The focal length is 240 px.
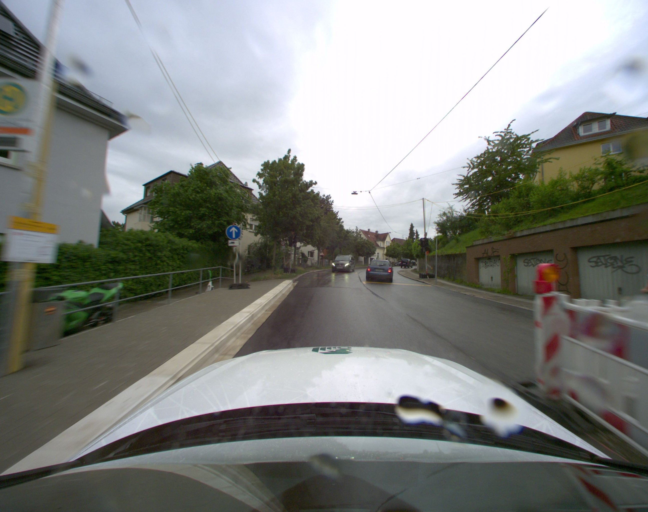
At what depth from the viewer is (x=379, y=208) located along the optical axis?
61.3 ft

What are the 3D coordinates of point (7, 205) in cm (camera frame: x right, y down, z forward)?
(-770, -115, 580)

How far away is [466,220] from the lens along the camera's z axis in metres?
23.7

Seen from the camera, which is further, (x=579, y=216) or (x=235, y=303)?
(x=579, y=216)

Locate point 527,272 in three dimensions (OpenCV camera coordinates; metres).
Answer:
(9.28, 0.83, 11.31)

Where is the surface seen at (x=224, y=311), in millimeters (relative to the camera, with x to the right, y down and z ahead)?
(-2464, 1326, 5730)

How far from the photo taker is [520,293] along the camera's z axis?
11.6 metres

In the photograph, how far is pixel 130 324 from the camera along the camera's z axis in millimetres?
4690

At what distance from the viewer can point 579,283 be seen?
8.90m

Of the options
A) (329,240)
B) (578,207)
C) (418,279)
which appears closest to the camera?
(578,207)

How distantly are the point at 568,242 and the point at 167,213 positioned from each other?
796 inches

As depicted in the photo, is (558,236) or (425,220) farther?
(425,220)

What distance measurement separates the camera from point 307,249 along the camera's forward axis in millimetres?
42857

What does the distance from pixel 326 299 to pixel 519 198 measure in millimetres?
14226

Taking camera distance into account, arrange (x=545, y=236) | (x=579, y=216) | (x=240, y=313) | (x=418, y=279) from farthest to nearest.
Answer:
(x=418, y=279)
(x=545, y=236)
(x=579, y=216)
(x=240, y=313)

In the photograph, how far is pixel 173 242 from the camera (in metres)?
10.2

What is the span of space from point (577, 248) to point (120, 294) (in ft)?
47.5

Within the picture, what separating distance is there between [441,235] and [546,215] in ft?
53.4

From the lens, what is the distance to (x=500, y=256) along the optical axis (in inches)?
513

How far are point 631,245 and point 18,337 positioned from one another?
13.8 meters

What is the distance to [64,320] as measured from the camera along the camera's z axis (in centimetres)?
315

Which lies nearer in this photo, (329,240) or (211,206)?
(211,206)

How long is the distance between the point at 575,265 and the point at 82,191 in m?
16.5
